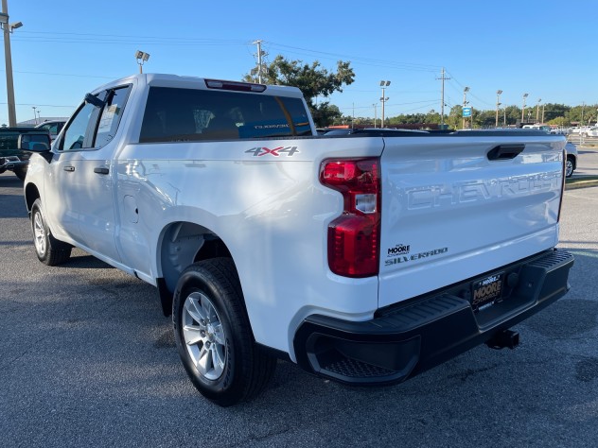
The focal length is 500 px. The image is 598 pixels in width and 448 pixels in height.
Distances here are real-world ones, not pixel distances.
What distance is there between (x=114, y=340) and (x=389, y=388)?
7.18ft

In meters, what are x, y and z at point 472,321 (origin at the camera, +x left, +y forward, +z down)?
(-0.86, 2.48, 0.49)

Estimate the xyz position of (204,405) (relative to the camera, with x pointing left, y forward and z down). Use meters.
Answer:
(0.58, 3.05, 1.11)

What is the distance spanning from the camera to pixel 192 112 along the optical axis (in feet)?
14.0

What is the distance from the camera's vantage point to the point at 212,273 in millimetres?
2874

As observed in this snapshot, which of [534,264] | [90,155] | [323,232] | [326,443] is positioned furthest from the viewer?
[90,155]

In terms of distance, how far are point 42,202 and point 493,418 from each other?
5196 mm

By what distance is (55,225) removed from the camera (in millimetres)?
5492

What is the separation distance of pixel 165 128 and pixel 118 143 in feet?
1.32

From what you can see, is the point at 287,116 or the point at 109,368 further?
the point at 287,116

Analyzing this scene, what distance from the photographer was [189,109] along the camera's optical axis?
4.24 meters

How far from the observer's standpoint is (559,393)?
3.13 meters

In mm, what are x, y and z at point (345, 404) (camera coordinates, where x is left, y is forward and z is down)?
(-286, 3049, 1106)

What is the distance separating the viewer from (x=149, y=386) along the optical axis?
3281 millimetres

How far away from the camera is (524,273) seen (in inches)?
122

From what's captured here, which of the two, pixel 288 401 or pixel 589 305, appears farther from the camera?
pixel 589 305

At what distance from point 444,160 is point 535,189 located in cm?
103

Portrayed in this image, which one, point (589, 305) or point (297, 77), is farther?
point (297, 77)

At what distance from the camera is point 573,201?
1078 cm

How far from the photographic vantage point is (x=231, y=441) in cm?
269

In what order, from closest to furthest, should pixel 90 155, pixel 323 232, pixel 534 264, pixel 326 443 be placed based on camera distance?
pixel 323 232 → pixel 326 443 → pixel 534 264 → pixel 90 155

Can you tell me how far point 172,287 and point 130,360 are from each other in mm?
607

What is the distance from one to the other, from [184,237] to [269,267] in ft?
4.12
